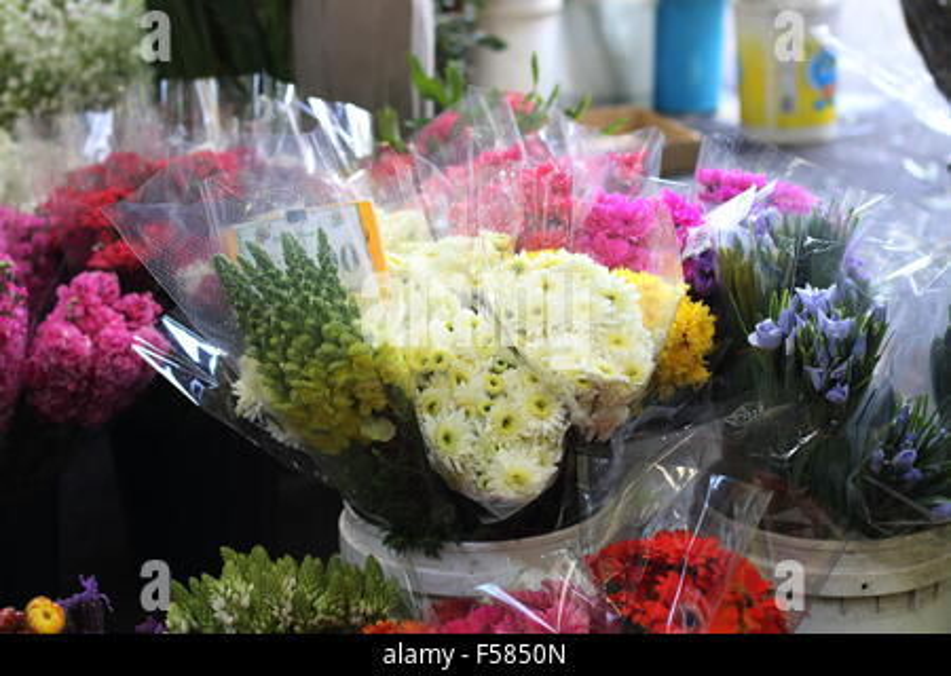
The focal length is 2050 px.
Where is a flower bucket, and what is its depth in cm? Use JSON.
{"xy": [453, 558], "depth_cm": 205.7}
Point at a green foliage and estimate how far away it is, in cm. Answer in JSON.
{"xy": [282, 596], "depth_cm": 191.0}
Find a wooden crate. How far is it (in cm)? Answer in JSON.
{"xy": [641, 119], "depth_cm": 357.9}
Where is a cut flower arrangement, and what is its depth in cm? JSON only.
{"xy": [427, 326], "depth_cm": 202.4}
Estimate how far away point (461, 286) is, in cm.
210.2
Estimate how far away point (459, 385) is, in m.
1.997
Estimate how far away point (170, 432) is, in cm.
270.3
